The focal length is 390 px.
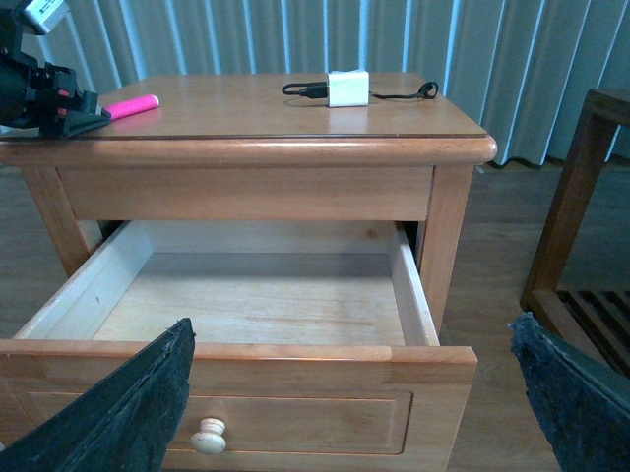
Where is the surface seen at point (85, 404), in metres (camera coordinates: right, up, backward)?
(-0.040, -0.029, -0.068)

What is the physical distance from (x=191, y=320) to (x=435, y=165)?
31.0 centimetres

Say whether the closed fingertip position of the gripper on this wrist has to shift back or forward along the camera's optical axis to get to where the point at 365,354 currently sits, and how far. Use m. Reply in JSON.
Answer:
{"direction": "forward", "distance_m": 0.157}

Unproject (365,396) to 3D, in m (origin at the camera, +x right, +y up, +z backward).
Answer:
(0.035, -0.109, -0.273)

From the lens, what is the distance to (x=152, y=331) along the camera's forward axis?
42.7cm

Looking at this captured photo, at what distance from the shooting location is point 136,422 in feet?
0.239

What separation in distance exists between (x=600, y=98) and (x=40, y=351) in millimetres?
812

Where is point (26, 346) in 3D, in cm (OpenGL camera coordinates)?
(-20.4, -7.4, -27.2)

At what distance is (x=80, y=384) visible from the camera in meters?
0.282

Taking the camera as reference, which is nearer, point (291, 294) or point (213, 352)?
point (213, 352)

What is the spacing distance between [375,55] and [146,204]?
1392mm

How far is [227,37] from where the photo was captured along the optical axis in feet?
4.943

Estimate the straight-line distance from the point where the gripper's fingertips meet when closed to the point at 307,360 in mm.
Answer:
167

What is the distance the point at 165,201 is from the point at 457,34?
150.4 centimetres

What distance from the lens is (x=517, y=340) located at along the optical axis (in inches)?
3.88

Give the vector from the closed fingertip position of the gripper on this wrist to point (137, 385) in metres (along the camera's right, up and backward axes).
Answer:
(-0.041, -0.005, 0.027)

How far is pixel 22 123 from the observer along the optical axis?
1.141 ft

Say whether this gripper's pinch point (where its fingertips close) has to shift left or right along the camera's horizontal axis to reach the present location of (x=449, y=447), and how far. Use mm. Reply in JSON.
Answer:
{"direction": "right", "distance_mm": 96}

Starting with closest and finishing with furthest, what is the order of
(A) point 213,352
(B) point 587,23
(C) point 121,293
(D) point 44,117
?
(A) point 213,352, (D) point 44,117, (C) point 121,293, (B) point 587,23

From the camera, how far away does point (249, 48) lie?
152.6 centimetres

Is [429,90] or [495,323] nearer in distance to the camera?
[429,90]

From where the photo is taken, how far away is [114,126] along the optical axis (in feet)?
1.308

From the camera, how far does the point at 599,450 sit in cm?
7.3

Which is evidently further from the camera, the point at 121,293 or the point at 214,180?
the point at 121,293

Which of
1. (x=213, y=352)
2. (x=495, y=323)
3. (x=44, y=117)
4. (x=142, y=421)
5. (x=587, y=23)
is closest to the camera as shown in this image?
(x=142, y=421)

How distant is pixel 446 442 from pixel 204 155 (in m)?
0.313

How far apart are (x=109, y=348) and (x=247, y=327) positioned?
178mm
